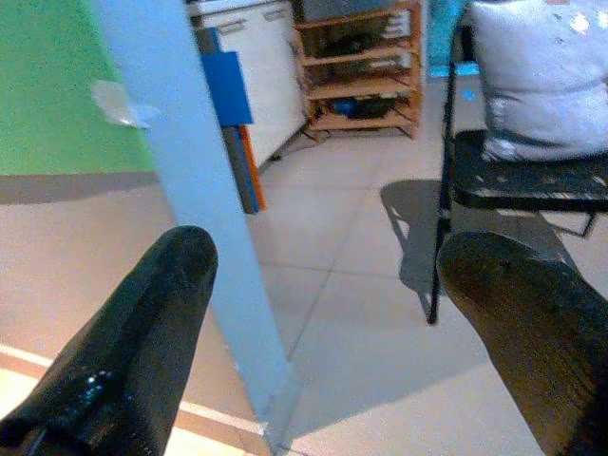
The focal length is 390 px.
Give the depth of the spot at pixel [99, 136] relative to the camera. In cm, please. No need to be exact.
39 cm.
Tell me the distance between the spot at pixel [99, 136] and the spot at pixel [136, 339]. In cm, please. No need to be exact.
39 cm.
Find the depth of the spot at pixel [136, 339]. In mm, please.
62 mm.
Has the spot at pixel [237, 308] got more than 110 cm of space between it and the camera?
No.
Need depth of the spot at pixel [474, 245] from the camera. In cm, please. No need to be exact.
9 cm.
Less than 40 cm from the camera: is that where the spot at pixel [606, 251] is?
No.
